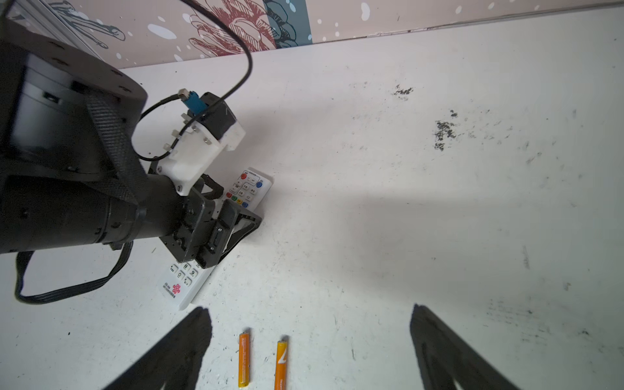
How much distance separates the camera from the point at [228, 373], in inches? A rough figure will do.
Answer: The camera is 9 in from the point at [228, 373].
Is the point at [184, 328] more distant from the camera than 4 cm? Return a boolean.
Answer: True
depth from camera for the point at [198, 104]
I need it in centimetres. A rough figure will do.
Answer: It's 19 cm away.
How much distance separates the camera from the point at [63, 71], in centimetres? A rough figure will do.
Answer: The depth is 11 cm.
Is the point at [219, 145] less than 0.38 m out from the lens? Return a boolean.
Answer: True
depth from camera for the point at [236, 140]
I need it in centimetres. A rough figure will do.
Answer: Roughly 23 cm from the viewpoint.
